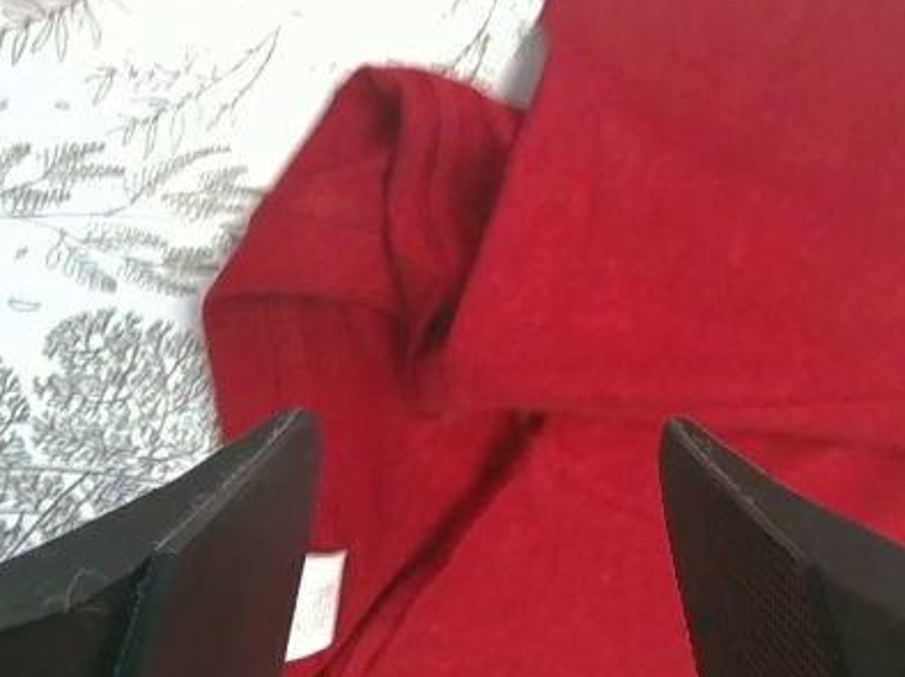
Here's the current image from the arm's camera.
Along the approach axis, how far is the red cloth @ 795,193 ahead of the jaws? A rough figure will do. Around 10 cm.
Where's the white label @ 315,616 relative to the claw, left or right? Left.
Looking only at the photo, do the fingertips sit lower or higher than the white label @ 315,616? Higher.
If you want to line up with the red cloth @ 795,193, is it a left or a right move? Right.
